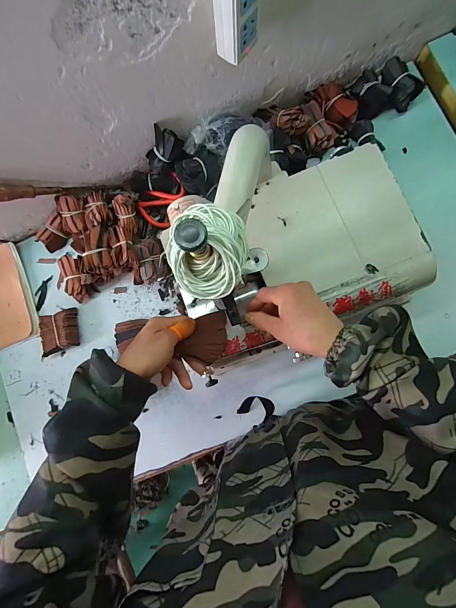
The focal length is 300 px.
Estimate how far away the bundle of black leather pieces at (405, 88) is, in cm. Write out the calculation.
Edge pixels: (382, 67), (414, 100)
True span ≈ 8.5 cm
Span in the image = √((414 - 382)² + (100 - 67)²) = 46 px
Depth = focal length × true span / span in the image = 300 × 8.5 / 46 = 55.4 cm
